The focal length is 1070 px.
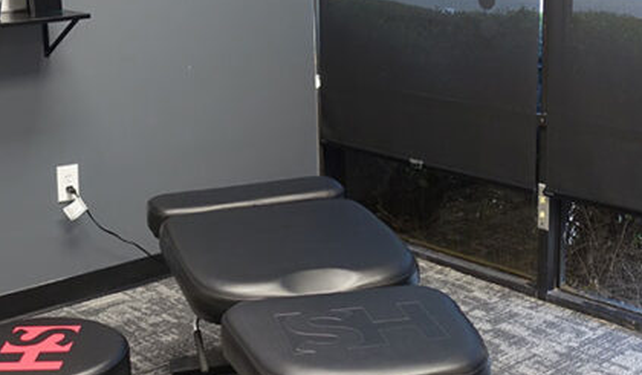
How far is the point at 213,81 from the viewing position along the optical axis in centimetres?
373

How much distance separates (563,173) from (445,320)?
4.50 feet

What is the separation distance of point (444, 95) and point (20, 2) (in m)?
1.42

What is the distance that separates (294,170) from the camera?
4.06 m

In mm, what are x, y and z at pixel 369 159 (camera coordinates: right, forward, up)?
(187, 4182, 108)

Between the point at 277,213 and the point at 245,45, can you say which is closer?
the point at 277,213

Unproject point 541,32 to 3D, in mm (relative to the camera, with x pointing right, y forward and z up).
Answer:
(677, 3291, 474)

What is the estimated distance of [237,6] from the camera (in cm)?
374

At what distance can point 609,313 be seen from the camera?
130 inches

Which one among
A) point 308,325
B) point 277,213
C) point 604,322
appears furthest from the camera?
point 604,322

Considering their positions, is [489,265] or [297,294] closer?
[297,294]

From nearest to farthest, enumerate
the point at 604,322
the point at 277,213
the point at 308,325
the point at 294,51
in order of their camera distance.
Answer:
the point at 308,325 < the point at 277,213 < the point at 604,322 < the point at 294,51

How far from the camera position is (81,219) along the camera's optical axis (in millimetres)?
3505

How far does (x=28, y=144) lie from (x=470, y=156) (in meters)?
1.44

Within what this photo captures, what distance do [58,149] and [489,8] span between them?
4.75 ft

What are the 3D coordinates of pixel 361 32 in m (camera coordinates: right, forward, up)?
(0.15, 3.90, 0.56)

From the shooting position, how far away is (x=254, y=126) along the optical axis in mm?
3890

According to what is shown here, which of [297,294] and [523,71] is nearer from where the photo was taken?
[297,294]

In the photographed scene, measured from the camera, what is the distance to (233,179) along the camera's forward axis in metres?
3.88

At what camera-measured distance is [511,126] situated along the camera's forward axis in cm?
345

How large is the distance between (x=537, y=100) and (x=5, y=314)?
71.0 inches

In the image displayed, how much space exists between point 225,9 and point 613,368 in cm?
175

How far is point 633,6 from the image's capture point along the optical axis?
3.03 metres
